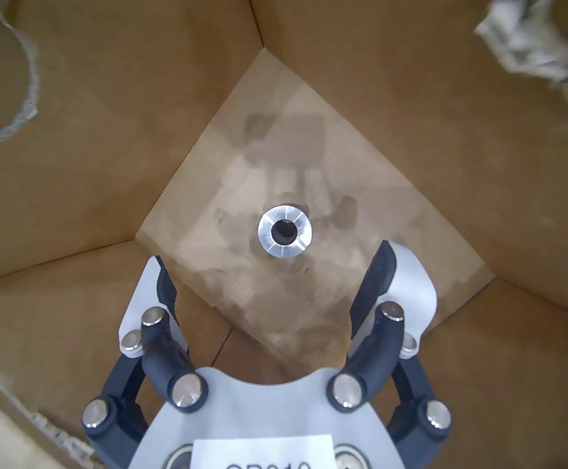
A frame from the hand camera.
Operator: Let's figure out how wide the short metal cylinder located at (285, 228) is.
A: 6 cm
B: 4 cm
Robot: B
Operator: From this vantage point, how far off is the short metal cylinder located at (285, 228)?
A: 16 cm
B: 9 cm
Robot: A
